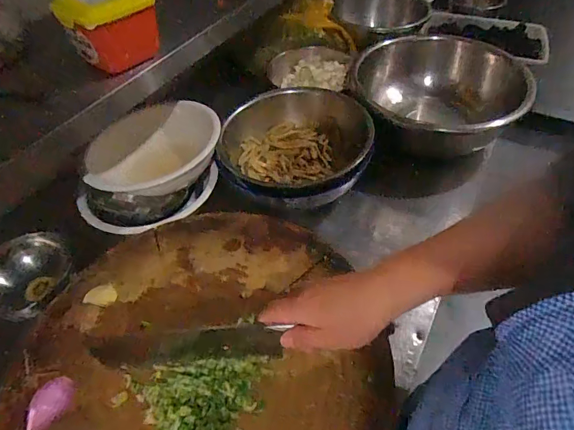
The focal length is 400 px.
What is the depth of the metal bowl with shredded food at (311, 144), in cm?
79.2
